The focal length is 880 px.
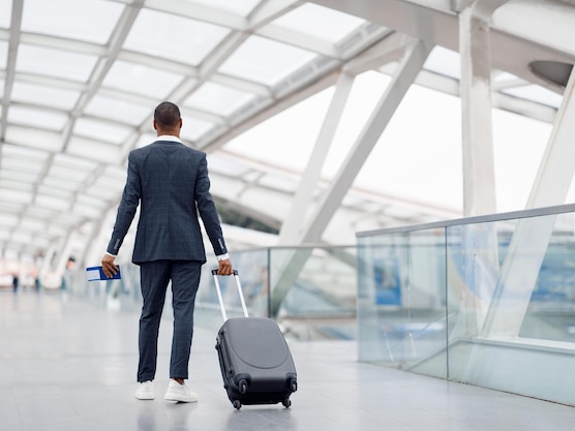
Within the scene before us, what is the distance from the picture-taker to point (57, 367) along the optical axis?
8.04m

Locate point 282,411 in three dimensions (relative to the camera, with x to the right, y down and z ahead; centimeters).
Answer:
(-3, 118, 531)

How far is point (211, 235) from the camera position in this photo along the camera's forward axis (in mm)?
5680

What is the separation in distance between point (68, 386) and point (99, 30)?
10521 mm

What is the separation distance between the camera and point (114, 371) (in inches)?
304

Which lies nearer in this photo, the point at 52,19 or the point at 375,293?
the point at 375,293

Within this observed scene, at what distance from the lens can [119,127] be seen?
23819 mm

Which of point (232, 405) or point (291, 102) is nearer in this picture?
point (232, 405)

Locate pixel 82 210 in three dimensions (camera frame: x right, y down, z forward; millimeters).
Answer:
(-10398, -262, 44617)

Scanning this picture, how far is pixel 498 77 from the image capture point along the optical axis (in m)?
16.0

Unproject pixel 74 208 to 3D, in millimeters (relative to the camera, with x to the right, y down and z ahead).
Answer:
(-10727, -365, 44455)

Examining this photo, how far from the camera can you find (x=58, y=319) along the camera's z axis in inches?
715

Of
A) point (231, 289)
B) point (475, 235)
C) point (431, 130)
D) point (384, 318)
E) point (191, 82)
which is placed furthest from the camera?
point (431, 130)

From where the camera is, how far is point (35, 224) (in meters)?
59.5

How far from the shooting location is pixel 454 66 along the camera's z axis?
54.1 feet

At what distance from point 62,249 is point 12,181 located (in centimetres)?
2222

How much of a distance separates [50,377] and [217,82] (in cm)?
1153

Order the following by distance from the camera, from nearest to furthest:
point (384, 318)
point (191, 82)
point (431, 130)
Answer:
1. point (384, 318)
2. point (191, 82)
3. point (431, 130)

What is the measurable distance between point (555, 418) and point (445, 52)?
11.3 metres

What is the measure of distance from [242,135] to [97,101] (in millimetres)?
5420

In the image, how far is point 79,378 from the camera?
7.09 m

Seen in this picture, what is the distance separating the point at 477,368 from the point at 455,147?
2416 cm

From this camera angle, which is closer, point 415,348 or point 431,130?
point 415,348
